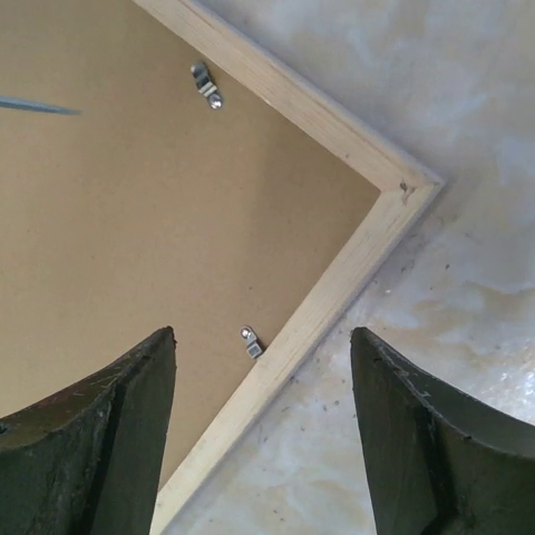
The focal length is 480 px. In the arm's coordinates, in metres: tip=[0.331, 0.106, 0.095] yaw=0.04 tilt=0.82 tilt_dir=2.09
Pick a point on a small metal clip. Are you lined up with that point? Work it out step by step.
Small metal clip: at (198, 69)
Going straight down, the gripper lands at: (330, 298)
Offset right in the picture: about -0.067 m
Offset up in the picture: about 0.099 m
Picture right, in the arm's axes = (cos(yaw), sin(yaw)) = (cos(0.04), sin(0.04)) = (0.999, 0.040)
Picture up, in the arm's axes = (-sin(yaw), cos(yaw)) = (-0.040, 0.999)
Move = offset right * picture right + offset up * picture up = -0.067 * (0.999, 0.040) + 0.099 * (-0.040, 0.999) = (-0.071, 0.096) m
Target = tip + move = (0.331, 0.106) + (-0.071, 0.096) = (0.260, 0.202) m
Distance to move = sqrt((-0.071)^2 + 0.096^2) = 0.119 m
Lined up (within 0.02 m)? 0.119 >= 0.02, so no
